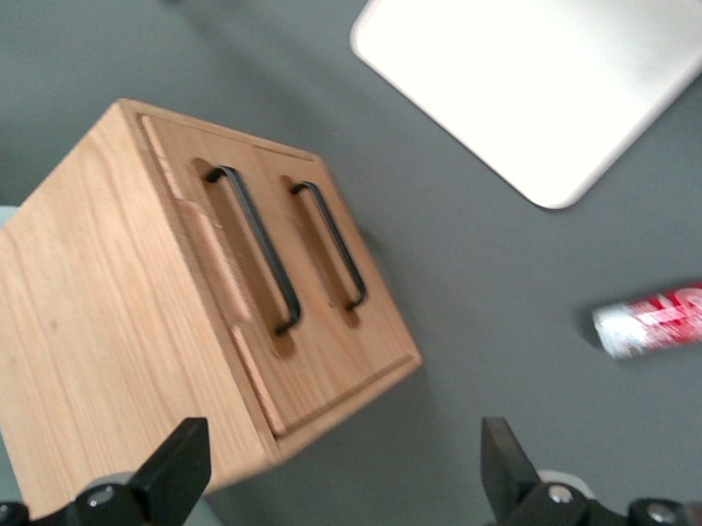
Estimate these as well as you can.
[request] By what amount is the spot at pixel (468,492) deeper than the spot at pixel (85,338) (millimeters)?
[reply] around 180 mm
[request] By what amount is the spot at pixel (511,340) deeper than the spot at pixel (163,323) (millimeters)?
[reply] around 194 mm
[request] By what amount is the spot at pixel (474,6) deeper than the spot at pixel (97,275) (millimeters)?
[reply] around 147 mm
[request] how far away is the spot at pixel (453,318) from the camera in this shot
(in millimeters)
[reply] around 621 mm
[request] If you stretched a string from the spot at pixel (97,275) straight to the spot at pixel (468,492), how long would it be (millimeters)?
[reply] around 536 mm
